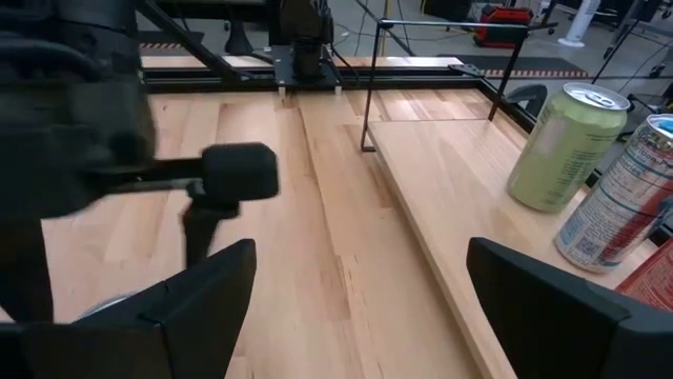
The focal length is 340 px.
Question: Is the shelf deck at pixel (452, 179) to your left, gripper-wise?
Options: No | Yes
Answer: No

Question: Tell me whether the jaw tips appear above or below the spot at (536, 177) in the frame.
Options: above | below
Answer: below

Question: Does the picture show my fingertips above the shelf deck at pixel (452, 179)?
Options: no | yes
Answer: no

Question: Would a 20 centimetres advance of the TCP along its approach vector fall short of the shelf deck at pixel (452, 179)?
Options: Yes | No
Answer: Yes

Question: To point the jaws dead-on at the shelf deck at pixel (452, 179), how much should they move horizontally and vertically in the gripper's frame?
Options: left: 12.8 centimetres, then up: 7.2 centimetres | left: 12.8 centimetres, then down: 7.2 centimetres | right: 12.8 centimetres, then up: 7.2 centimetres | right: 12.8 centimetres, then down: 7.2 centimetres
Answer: right: 12.8 centimetres, then down: 7.2 centimetres

